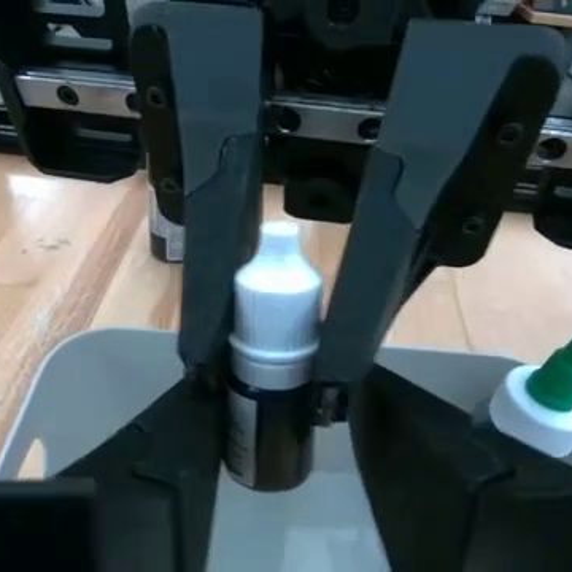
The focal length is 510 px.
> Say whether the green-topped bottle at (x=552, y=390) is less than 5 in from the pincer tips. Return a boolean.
True
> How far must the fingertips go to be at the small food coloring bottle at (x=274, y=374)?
24 mm
